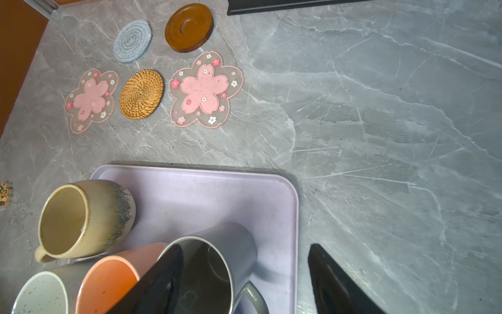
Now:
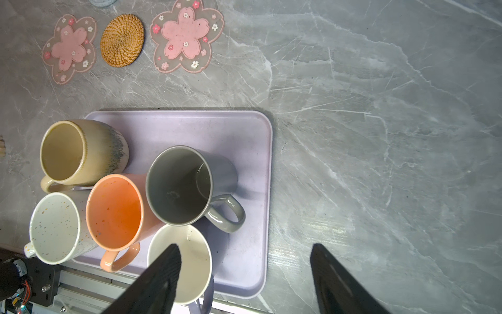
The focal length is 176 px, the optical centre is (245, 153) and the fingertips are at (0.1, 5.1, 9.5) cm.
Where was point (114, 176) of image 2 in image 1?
[114, 259]
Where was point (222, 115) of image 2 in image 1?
[240, 176]
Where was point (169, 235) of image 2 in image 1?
out of view
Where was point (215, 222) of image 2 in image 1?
out of view
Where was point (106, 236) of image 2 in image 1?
out of view
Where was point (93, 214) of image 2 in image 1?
[84, 304]
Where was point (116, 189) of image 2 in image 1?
[114, 273]
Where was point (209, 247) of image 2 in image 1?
out of view
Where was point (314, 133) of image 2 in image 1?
[348, 204]
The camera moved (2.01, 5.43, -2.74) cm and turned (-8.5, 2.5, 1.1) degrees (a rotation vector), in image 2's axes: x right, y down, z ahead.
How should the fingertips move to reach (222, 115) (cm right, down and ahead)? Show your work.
Same point in image 1: (240, 176)
Lens distortion: small, but non-square pixels can throw off triangulation
Estimated depth: about 30.4 cm
Right of the camera: about -4.1 cm
Down from the camera: about -6.2 cm
From the fingertips = (right, down, depth) - fingertips = (-4.1, -6.2, 30.4) - (0.1, 5.1, 9.5) = (-4.2, -11.3, 20.9) cm
Would the fingertips close on that exact spot? no
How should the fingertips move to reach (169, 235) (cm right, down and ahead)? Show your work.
Same point in image 1: out of view, so can't triangulate
Estimated depth: about 24.1 cm
Right of the camera: about -10.5 cm
Down from the camera: about 10.5 cm
From the fingertips = (right, down, depth) - fingertips = (-10.5, 10.5, 24.1) - (0.1, 5.1, 9.5) = (-10.6, 5.4, 14.6) cm
Would the fingertips close on that exact spot? no
